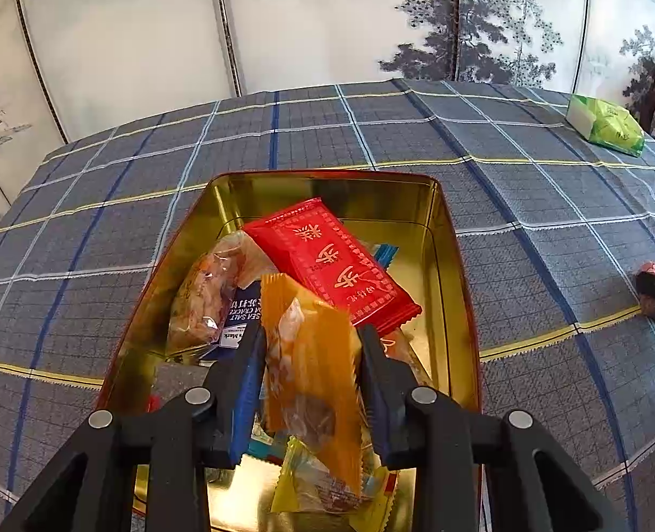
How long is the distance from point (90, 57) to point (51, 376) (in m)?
0.715

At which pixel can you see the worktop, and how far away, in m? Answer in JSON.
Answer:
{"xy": [554, 217], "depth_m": 0.269}

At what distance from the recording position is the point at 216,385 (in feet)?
0.269

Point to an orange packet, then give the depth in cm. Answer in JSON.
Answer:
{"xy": [312, 367], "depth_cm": 9.8}

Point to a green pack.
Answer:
(608,128)

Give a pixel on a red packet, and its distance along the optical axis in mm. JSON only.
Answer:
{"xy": [334, 265], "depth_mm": 196}

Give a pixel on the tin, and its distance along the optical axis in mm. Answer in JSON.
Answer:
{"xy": [447, 260], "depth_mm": 201}

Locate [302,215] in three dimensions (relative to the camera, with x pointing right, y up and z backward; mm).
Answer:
(-16, 34, -217)

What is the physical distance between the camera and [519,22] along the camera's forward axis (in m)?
0.546

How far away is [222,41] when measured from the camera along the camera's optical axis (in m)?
0.548

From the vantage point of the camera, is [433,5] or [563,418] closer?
[563,418]

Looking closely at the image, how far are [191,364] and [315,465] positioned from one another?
9.0cm

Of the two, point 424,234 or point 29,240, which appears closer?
point 424,234

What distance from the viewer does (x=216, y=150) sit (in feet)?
1.249

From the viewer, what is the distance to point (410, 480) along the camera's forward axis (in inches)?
5.66

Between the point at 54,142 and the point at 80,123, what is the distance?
4.94 inches

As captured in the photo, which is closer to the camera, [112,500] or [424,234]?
[112,500]

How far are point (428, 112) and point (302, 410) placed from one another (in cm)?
44.3

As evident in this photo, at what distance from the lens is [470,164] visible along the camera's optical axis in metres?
0.324

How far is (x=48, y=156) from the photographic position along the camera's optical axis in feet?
1.585

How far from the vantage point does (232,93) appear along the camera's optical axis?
2.109 ft

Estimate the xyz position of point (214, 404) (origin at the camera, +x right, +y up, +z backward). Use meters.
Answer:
(-0.028, -0.035, -0.074)
